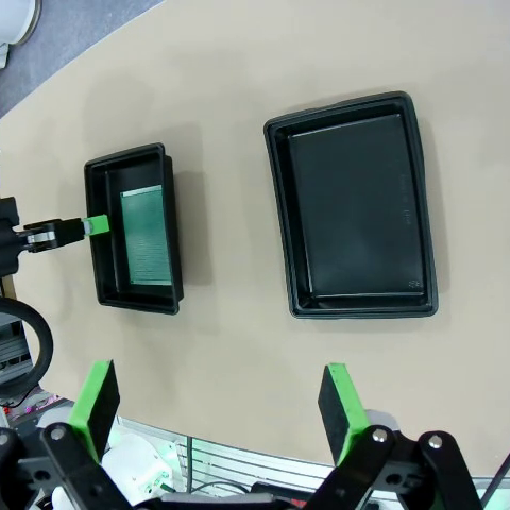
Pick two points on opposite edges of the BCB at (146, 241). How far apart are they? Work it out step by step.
Physical size ~ 12.0 cm
Edge pixels: (141, 189), (151, 284)
Apparent size = sqrt((151 - 141)**2 + (284 - 189)**2) = 96 px
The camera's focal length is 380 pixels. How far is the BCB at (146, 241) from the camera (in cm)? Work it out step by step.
Distance = focal length * physical size / apparent size = 380 * 12.0 / 96 = 47.5 cm
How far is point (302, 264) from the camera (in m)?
0.364
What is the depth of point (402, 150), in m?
0.298
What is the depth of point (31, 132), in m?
0.615
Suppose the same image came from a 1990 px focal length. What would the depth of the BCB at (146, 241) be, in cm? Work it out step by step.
Distance = focal length * physical size / apparent size = 1990 * 12.0 / 96 = 248.8 cm
